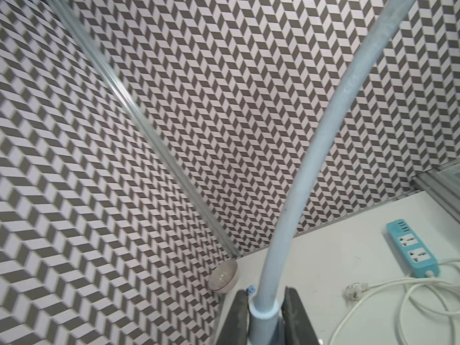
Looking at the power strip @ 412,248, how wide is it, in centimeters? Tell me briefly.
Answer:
Edge to edge, the power strip @ 412,248 spans 5.6 cm.
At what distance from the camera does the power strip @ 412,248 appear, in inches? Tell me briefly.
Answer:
From the lens, the power strip @ 412,248 is about 19.7 in away.
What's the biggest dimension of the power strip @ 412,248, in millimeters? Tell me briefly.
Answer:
Measured end to end, the power strip @ 412,248 is approximately 139 mm.
